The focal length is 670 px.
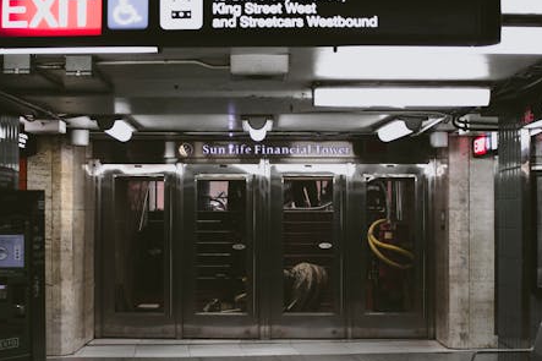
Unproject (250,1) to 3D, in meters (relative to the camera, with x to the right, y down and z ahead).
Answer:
(-0.09, -0.80, 3.03)

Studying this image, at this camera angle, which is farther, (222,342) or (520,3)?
(222,342)

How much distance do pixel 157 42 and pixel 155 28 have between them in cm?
6

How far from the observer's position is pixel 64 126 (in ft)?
25.5

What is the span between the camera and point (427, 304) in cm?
959

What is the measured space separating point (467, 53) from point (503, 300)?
2832 mm

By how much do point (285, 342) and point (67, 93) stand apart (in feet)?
16.2

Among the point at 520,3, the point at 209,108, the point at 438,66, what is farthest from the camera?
the point at 209,108

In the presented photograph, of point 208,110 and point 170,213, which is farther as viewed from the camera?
point 170,213

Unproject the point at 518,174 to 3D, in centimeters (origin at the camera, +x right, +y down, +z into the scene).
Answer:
(221, -5, 596)

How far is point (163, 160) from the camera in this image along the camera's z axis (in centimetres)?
958

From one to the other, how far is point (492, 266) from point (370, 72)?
192 inches

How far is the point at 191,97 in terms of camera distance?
254 inches

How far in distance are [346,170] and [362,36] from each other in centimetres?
670

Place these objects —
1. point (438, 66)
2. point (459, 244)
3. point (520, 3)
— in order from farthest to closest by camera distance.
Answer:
1. point (459, 244)
2. point (438, 66)
3. point (520, 3)

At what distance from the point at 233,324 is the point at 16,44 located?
7021 millimetres

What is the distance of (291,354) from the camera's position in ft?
27.8

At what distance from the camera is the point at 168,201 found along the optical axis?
965 cm

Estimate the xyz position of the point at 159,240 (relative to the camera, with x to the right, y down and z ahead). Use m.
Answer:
(-1.62, 0.88, 9.69)

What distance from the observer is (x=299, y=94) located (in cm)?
634

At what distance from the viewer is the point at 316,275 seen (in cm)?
969

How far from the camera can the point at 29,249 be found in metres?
5.70

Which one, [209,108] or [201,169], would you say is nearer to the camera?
[209,108]
